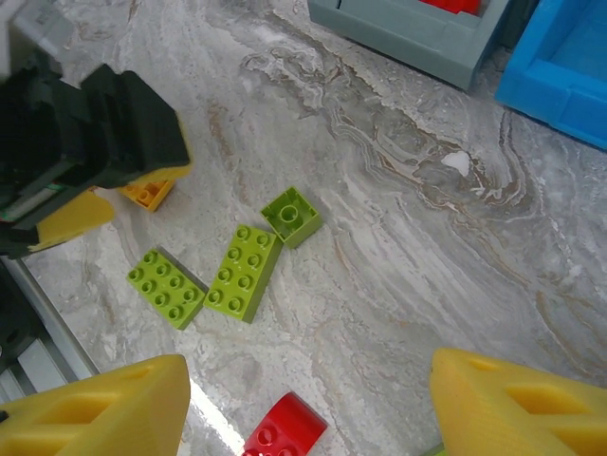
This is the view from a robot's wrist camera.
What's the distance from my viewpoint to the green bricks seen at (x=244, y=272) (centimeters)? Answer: 25.6 cm from the camera.
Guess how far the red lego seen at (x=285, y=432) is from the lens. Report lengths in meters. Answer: About 0.214 m from the camera.
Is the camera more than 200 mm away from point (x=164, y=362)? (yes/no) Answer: No.
